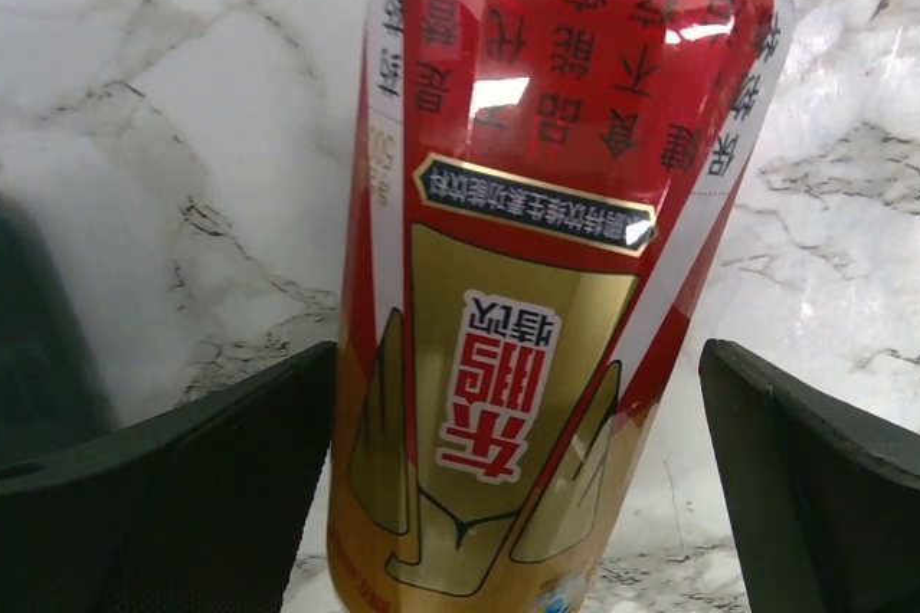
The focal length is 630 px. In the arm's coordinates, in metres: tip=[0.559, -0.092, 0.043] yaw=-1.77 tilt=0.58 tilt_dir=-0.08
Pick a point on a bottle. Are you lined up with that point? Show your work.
Bottle: pixel (578, 41)
Where the gripper would land: (521, 353)
Gap right in the picture ~ 0.014 m
Gap up in the picture ~ 0.067 m
Picture right, in the arm's axes = (cos(yaw), sin(yaw)) = (cos(-1.77), sin(-1.77)) = (-0.198, -0.980)
Picture up, in the arm's axes = (-sin(yaw), cos(yaw)) = (0.980, -0.198)
Move = gap right * picture right + gap up * picture up = 0.014 * (-0.198, -0.980) + 0.067 * (0.980, -0.198) = (0.063, -0.027) m
New position = tip + move = (0.559, -0.092) + (0.063, -0.027) = (0.622, -0.119) m
Distance to move = sqrt(0.063**2 + (-0.027)**2) = 0.069 m
Lined up (within 0.02 m)? 0.069 >= 0.02, so no
